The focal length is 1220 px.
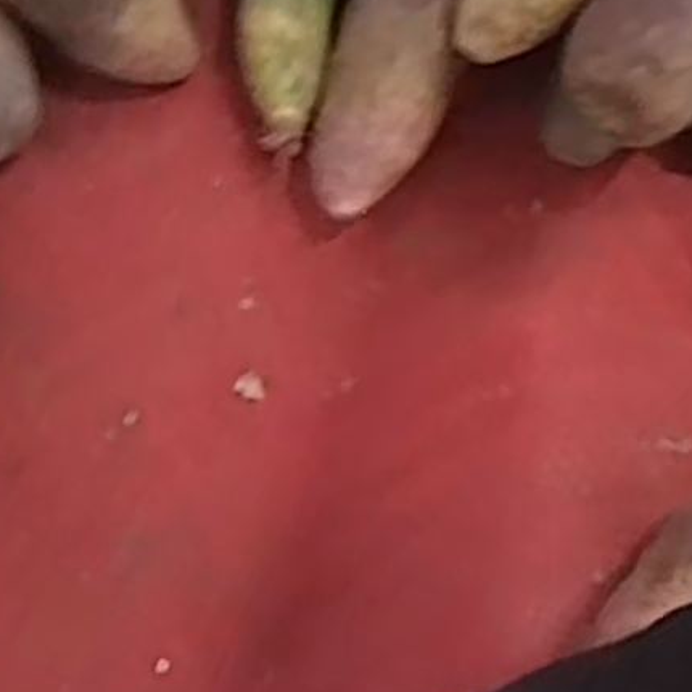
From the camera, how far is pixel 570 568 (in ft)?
2.261

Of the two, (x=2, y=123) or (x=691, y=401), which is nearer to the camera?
(x=2, y=123)

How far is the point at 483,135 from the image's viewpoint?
0.716 metres

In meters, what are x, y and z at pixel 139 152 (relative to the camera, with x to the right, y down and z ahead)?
(-0.120, -0.112, 0.694)

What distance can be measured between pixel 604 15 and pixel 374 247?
6.60 inches

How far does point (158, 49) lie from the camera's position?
2.163 feet

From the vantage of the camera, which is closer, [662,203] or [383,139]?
[383,139]

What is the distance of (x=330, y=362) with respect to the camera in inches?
27.01

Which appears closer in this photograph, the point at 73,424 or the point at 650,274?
the point at 73,424

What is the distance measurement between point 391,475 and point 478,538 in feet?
0.189

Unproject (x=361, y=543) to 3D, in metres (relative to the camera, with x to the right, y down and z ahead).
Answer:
(0.007, 0.108, 0.673)

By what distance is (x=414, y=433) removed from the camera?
689 millimetres

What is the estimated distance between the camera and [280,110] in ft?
2.205

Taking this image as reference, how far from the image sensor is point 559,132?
2.342ft

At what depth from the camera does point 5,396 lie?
25.75 inches

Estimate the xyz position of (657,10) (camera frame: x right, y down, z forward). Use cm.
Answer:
(14.7, -16.1, 61.5)

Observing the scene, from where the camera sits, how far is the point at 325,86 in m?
0.674

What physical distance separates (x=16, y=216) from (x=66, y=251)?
35mm

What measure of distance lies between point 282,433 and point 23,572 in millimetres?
160

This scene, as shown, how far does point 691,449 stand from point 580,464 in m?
0.061

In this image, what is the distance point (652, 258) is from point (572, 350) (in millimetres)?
75
